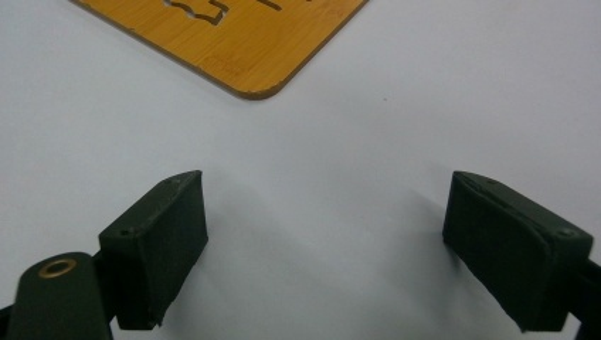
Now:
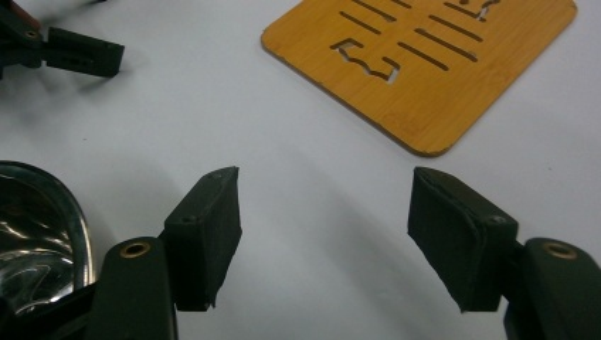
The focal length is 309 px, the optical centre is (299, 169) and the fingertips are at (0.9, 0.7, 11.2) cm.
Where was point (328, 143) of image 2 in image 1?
[136, 95]
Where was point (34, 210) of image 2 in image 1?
out of view
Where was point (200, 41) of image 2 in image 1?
out of view
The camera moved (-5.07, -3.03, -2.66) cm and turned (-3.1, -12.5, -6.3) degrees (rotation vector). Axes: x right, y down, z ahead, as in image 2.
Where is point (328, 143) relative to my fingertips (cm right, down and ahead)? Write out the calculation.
Match in image 1: (136, 95)
Lens distortion: small
Corrected for the turn = (136, 95) rotated by (3.1, 12.5, 6.3) degrees = (222, 71)
Shift in x = 222 - 328 = -106 px
Pixels from centre = 222 - 299 = -77 px
Depth = (focal length · move right - pixels from centre · move ahead) / shift = (309 · (-5.07) - (-77) · (-2.66)) / (-106) = (-1566.63 - 204.82) / (-106) = -1771.45 / (-106) = 16.7 cm
Right of the camera = (x - centre x) · depth / focal length = (328 - 299) · 16.7 / 309 = 1.6 cm
Down from the camera = (y - centre y) · depth / focal length = (143 - 169) · 16.7 / 309 = -1.4 cm
Offset = (right, down, depth) - fingertips = (1.6, -1.4, 16.7) - (0.9, 0.7, 11.2) = (0.7, -2.1, 5.5) cm
Would the fingertips close on that exact spot? no
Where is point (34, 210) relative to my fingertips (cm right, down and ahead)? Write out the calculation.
Match in image 1: out of view, so can't triangulate
Estimated depth ≈ 14.4 cm
Right of the camera ≈ -12.5 cm
Down from the camera ≈ 1.9 cm
Offset = (right, down, depth) - fingertips = (-12.5, 1.9, 14.4) - (0.9, 0.7, 11.2) = (-13.4, 1.2, 3.2) cm
Would the fingertips close on that exact spot? no
